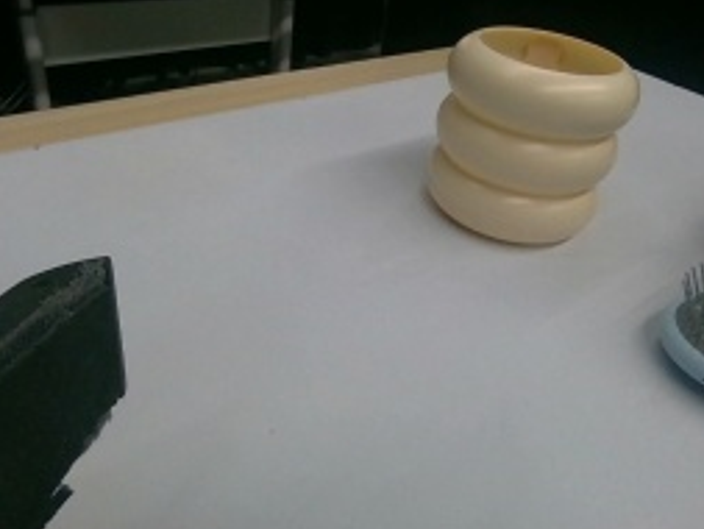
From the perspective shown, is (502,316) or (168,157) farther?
(168,157)

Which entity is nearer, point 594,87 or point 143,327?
point 143,327

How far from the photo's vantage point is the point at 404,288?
0.30 metres

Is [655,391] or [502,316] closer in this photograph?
[655,391]

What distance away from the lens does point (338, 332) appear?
27.1 centimetres

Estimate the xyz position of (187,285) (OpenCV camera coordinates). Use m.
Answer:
(-0.076, 0.009, 0.283)

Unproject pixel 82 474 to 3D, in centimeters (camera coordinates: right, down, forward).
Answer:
(-8.9, 6.9, 20.3)

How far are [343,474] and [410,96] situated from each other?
0.36 m

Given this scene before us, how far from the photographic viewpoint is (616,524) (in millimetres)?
212

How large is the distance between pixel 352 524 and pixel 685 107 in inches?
21.24

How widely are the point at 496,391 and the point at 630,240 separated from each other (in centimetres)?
16.9

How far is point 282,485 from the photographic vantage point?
20.9cm

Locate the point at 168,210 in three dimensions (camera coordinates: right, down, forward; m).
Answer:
(-0.099, -0.030, 0.328)

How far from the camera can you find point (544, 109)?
0.950ft

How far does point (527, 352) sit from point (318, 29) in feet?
7.72

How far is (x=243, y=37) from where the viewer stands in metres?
1.84

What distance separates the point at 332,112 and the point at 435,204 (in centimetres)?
13.5

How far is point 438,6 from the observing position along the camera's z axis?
4.967ft

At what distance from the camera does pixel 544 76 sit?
287 millimetres

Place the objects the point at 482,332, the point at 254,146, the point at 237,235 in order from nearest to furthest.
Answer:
the point at 482,332 < the point at 237,235 < the point at 254,146

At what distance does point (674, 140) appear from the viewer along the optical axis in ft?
1.64

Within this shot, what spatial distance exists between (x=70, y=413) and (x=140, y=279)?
219 mm

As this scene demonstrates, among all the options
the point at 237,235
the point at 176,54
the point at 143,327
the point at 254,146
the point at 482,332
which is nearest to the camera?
the point at 143,327
